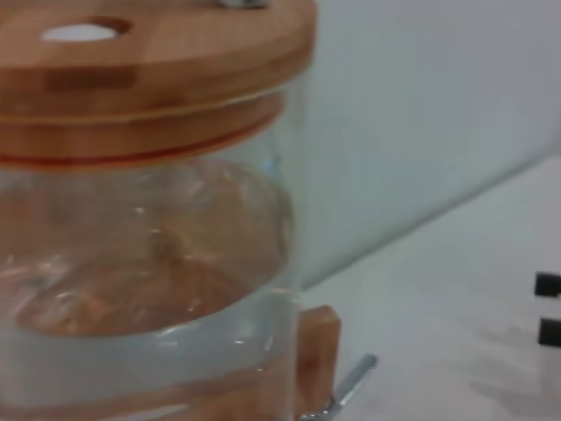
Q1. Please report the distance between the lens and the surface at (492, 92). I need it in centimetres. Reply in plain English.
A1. The distance between the lens and the surface at (492, 92) is 67 centimetres.

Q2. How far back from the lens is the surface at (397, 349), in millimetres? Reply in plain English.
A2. The surface at (397, 349) appears at a camera distance of 514 millimetres.

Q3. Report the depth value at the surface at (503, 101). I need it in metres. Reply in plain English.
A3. The distance between the lens and the surface at (503, 101) is 0.70 metres.

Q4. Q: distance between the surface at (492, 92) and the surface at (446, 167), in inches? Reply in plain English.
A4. The straight-line distance between the surface at (492, 92) and the surface at (446, 167) is 4 inches.

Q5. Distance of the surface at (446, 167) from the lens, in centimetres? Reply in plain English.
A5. The estimated depth of the surface at (446, 167) from the camera is 67 centimetres.

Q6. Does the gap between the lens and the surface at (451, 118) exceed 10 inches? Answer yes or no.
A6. yes

